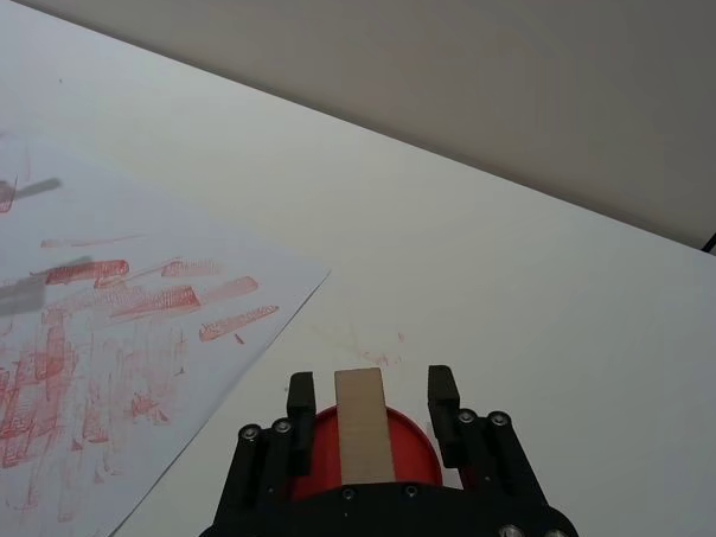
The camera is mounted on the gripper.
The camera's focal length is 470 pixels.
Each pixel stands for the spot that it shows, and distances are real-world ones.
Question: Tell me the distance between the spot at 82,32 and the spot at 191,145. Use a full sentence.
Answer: A straight line from the spot at 82,32 to the spot at 191,145 would be 22.9 cm long.

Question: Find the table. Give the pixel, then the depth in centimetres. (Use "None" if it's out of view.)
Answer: 550,291, 27.8 cm

